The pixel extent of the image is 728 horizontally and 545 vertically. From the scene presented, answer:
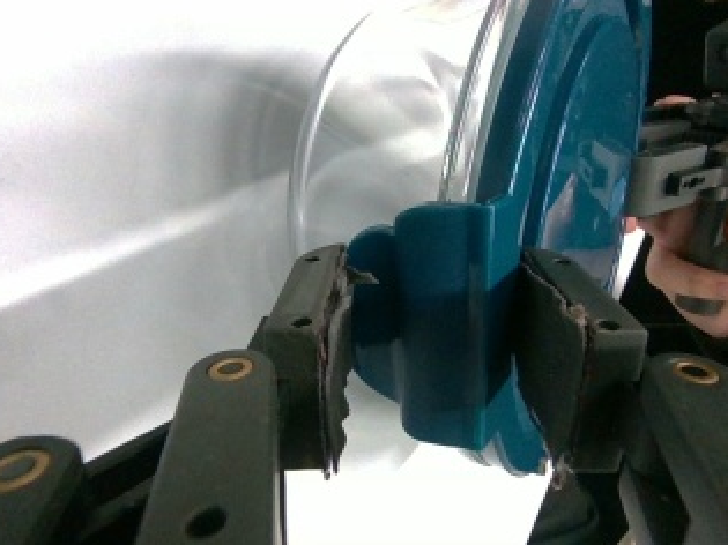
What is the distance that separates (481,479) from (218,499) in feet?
0.597

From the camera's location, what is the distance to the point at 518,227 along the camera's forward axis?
96 millimetres

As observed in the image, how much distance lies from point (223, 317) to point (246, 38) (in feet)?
0.350

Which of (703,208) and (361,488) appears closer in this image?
(361,488)

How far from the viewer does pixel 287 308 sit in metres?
0.082

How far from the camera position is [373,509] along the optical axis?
164 mm

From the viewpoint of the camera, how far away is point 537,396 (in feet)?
0.288

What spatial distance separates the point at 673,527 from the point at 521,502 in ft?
0.592

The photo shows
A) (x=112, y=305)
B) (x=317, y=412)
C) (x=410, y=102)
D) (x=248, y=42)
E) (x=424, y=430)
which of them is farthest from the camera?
(x=410, y=102)

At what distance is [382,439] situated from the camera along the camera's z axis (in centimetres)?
17.5

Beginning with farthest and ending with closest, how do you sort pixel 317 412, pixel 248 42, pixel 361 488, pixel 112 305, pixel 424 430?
pixel 248 42
pixel 361 488
pixel 112 305
pixel 424 430
pixel 317 412

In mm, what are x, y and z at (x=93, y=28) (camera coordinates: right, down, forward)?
(-77, -70, 146)

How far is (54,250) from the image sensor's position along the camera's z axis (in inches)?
4.79

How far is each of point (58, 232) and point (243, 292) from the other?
0.051 meters

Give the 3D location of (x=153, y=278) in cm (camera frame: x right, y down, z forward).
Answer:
(-5.6, 0.2, 13.7)

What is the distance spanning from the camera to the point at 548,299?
3.32 inches

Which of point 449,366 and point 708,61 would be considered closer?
point 449,366

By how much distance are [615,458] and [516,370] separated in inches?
1.08

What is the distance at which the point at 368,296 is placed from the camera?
0.103 meters

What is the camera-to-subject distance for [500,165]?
9.2 centimetres

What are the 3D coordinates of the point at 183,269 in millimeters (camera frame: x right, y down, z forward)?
(-50, -1, 143)

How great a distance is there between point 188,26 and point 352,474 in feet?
0.517

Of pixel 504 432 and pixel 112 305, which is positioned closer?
pixel 504 432
